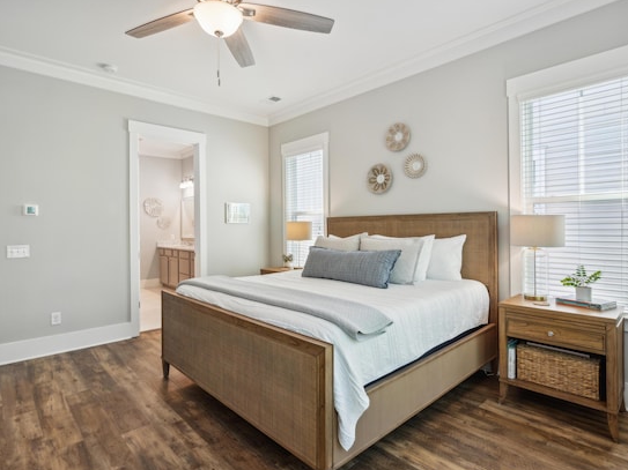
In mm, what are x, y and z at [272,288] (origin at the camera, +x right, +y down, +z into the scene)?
(-297, 379, 2647)

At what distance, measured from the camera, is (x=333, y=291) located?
2671 mm

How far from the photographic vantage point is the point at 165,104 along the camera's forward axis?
173 inches

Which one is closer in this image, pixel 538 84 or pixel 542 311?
pixel 542 311

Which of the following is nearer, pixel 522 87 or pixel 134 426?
pixel 134 426

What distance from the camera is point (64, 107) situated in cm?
369

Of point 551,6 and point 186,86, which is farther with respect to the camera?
point 186,86

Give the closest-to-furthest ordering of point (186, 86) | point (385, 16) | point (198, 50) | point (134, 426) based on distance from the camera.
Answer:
point (134, 426) → point (385, 16) → point (198, 50) → point (186, 86)

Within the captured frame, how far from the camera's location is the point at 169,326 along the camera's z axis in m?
2.96

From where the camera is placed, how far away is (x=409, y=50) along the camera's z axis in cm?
336

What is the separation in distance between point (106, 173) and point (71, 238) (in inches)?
30.1

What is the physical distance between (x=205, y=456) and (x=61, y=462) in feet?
2.46

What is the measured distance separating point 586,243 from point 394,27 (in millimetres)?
2174

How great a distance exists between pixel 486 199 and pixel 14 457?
361 cm

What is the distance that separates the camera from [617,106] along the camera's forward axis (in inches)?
98.3

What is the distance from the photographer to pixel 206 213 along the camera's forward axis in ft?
15.7

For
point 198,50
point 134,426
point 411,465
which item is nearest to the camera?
point 411,465

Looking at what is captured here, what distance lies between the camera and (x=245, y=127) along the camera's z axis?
5204 millimetres

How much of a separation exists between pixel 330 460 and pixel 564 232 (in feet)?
7.00

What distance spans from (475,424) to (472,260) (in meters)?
1.33

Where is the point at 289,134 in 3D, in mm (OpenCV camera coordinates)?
(-337, -1393, 5114)

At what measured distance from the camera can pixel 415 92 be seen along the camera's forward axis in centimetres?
362

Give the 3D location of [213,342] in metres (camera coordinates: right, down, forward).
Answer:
(-0.65, 0.69, 2.40)
